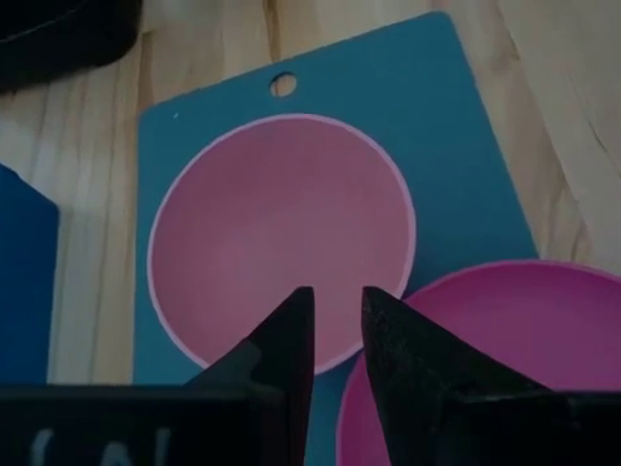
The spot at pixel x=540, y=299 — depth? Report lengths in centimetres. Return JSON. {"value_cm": 23.1}
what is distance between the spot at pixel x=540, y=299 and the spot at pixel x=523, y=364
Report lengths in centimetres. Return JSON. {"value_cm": 3.7}
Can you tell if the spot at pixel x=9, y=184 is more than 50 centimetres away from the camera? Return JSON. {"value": false}
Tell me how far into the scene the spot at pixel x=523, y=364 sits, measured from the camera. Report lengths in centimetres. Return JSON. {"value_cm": 22.9}
